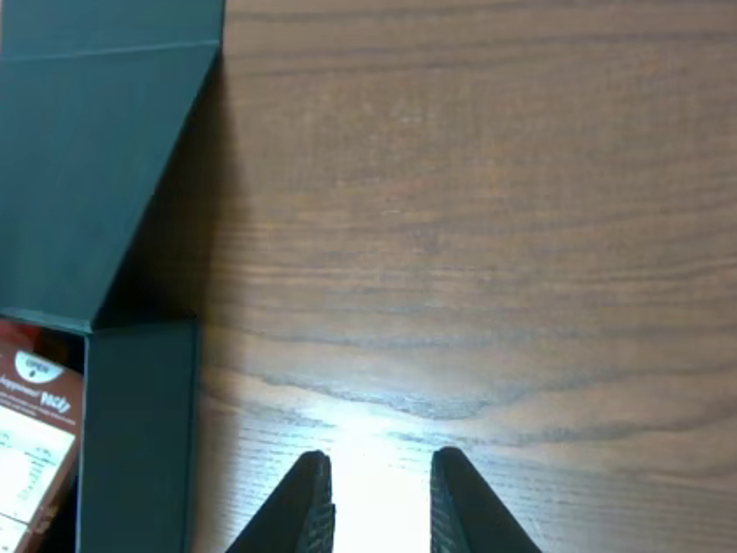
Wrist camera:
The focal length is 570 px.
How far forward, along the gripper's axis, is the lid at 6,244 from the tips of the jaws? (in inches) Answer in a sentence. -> The along-axis distance from the fingertips to the lid at 6,244 works out to 8.8 inches.
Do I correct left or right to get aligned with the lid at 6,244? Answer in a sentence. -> To center on the lid at 6,244, the arm must translate left.
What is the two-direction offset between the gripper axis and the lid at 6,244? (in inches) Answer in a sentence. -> The in-plane displacement from the gripper axis to the lid at 6,244 amounts to 8.2 inches to the left and 1.6 inches down.
